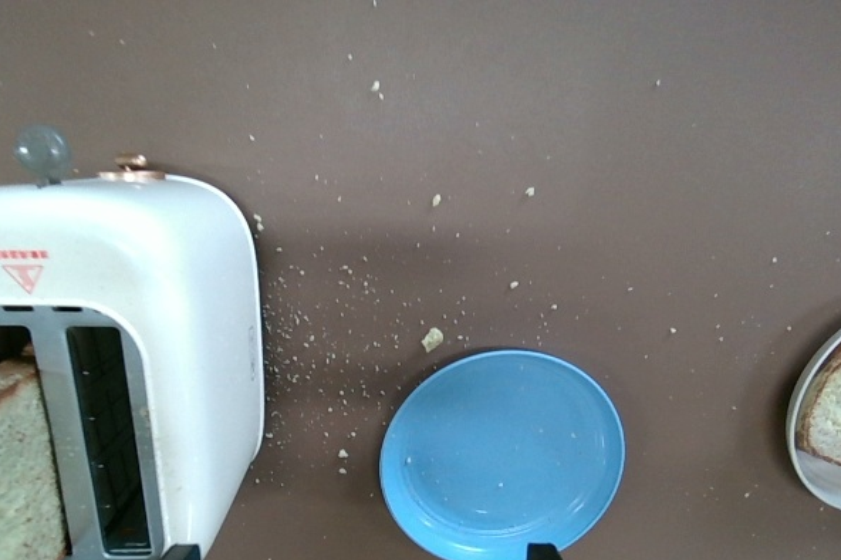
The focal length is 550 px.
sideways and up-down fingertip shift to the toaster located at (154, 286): left 10.3 cm, up 8.2 cm
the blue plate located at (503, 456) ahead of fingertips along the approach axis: 29.4 cm
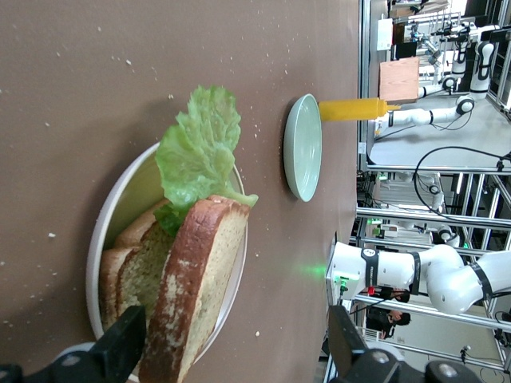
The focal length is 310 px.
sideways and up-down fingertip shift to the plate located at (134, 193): left 7.7 cm, up 5.8 cm
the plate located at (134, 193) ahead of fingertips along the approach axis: 5.9 cm
